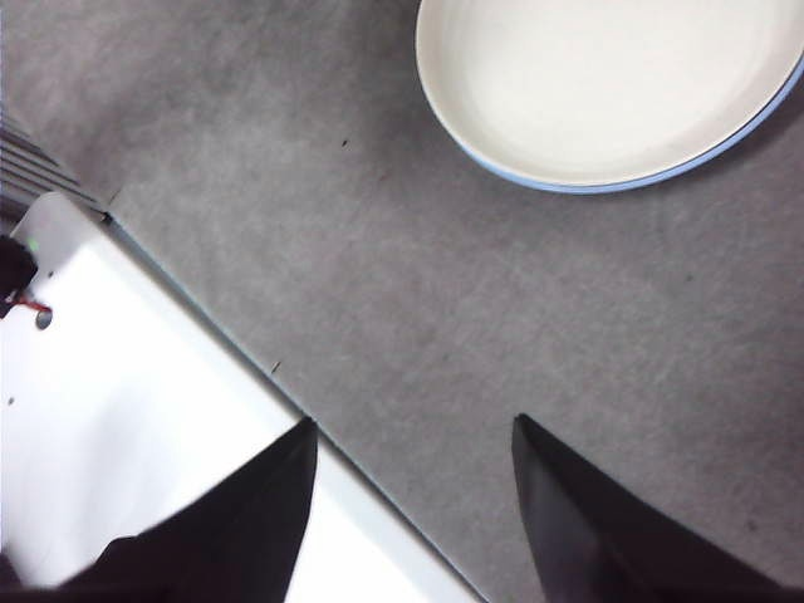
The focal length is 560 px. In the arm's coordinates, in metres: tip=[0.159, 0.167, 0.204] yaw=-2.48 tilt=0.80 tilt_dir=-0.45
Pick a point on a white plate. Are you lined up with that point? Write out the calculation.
White plate: pixel (570, 94)
Where the gripper would land if it went straight down: (566, 469)
Error right in the image: about 0.022 m
Error up in the image: about 0.204 m
Image right, in the arm's axes = (cos(yaw), sin(yaw)) = (cos(-2.48), sin(-2.48)) = (-0.789, -0.614)
Image up, in the arm's axes = (-sin(yaw), cos(yaw)) = (0.614, -0.789)
Move = error right * image right + error up * image up = 0.022 * (-0.789, -0.614) + 0.204 * (0.614, -0.789) = (0.108, -0.174) m
Goal = tip + move = (0.159, 0.167) + (0.108, -0.174) = (0.267, -0.007) m
Distance to move = sqrt(0.108^2 + (-0.174)^2) = 0.205 m
Lined up (within 0.02 m)? 0.205 >= 0.02, so no
